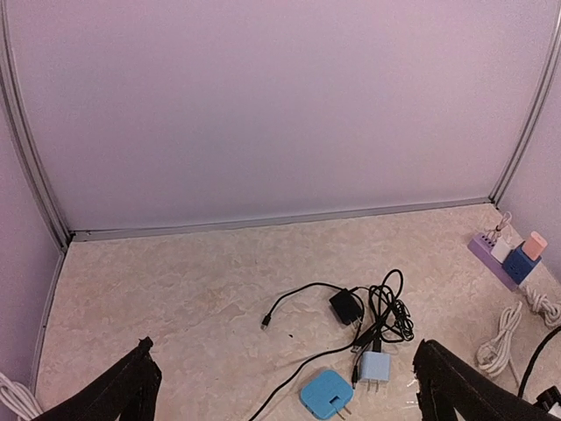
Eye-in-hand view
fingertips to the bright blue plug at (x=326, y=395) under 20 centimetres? no
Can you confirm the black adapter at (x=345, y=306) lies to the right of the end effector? yes
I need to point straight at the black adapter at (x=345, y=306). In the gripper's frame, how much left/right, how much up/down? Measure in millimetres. Move 102 millimetres to the right and 252 millimetres down.
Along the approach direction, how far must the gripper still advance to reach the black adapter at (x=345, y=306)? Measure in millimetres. 289 millimetres from the fingertips.
